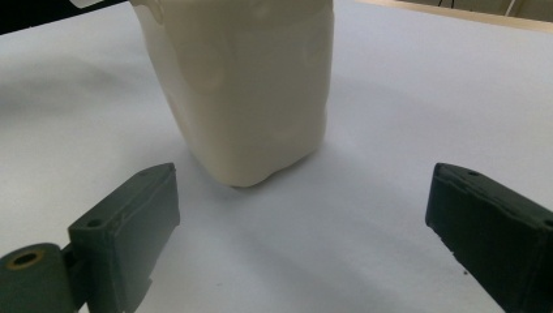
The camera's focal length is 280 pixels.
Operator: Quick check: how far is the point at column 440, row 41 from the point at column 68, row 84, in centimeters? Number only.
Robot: 38.6
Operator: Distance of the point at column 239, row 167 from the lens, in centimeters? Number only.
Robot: 15.1
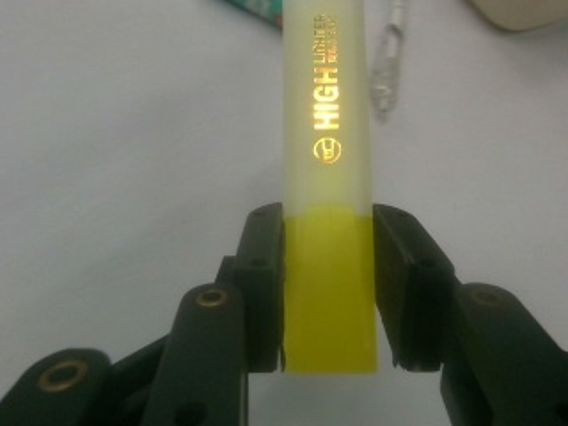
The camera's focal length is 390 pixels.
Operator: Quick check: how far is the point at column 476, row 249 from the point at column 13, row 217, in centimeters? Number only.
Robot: 19.8
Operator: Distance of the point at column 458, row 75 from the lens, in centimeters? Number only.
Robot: 22.5
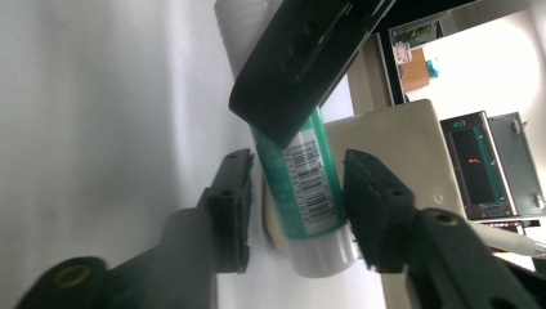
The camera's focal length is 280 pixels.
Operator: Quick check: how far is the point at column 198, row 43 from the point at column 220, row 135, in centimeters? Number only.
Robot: 5.4
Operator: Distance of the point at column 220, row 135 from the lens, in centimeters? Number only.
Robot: 16.0
